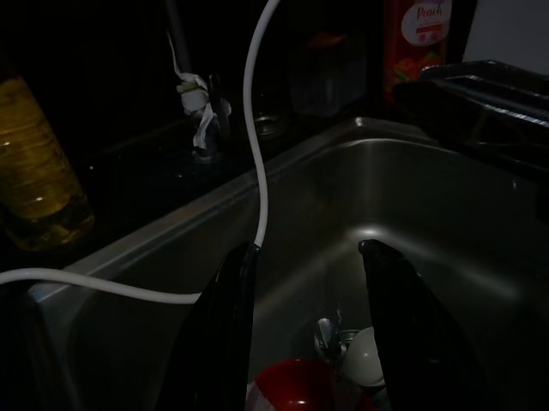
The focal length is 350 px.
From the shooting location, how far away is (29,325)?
0.999ft

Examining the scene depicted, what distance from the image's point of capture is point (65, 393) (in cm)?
25.9

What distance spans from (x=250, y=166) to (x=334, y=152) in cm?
14.3

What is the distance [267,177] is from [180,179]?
0.115 m

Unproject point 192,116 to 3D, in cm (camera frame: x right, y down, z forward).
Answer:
(-10.7, -11.2, 43.8)

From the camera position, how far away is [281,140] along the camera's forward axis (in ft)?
1.705

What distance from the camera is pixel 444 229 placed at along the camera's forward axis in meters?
0.528

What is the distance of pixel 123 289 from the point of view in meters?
0.358

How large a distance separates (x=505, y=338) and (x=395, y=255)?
1.496 ft

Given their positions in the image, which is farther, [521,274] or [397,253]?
[521,274]

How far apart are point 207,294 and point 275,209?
0.417 meters

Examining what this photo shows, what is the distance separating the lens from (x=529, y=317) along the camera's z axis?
45.0cm

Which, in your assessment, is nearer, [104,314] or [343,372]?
[104,314]

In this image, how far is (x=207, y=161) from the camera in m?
0.474

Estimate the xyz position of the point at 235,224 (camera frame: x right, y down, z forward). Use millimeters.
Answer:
(-56, 26, 463)

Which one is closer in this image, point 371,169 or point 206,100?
point 206,100

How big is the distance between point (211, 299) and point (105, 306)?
12.74 inches

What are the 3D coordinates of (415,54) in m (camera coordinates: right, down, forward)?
(0.210, -0.230, 0.528)

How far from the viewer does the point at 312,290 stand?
534mm

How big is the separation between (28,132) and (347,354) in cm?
43.5

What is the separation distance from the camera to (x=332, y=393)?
15.24 inches

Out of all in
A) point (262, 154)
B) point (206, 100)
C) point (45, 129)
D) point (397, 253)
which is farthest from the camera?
point (262, 154)

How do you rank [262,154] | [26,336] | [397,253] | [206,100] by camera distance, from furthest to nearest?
1. [262,154]
2. [206,100]
3. [26,336]
4. [397,253]
